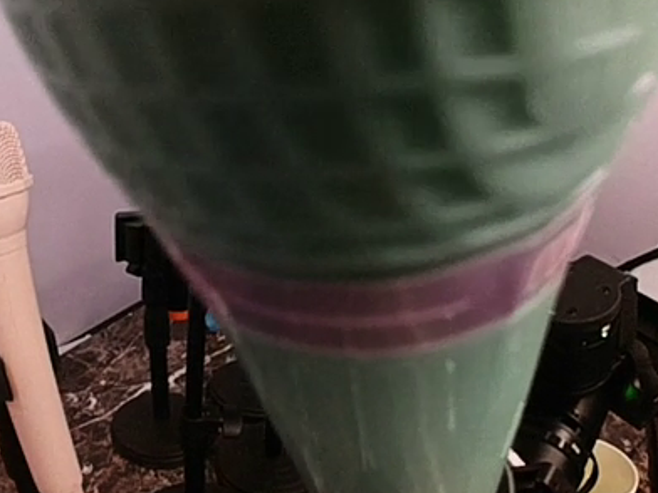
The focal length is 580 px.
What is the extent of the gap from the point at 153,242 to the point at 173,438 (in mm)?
203

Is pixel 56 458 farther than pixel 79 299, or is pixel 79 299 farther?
pixel 79 299

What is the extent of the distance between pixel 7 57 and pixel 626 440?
0.83m

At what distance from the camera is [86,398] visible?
59.3 cm

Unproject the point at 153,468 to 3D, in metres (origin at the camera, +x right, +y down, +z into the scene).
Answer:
(-0.171, 0.210, 0.508)

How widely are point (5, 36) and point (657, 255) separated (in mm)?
634

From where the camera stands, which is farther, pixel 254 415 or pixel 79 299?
pixel 79 299

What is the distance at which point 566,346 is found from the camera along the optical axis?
28.2 cm

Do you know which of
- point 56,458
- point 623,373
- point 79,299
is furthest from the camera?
point 79,299

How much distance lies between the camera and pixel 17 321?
0.881 feet

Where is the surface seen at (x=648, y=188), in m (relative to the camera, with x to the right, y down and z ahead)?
(0.438, -0.083, 0.706)

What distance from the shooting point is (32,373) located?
10.92 inches

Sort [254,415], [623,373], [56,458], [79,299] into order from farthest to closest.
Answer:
[79,299] > [254,415] > [623,373] > [56,458]

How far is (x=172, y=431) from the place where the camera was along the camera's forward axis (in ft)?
1.77

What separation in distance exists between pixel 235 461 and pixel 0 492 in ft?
0.75

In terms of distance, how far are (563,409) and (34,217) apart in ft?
1.93

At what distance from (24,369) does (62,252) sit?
1.451 ft

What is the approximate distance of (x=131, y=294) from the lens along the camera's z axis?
823 mm

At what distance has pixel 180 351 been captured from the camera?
2.328ft

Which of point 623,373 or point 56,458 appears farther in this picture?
point 623,373

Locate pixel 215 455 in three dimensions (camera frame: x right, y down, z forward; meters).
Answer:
(-0.113, 0.202, 0.532)

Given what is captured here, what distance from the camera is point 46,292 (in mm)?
661

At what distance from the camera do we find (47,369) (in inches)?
11.34
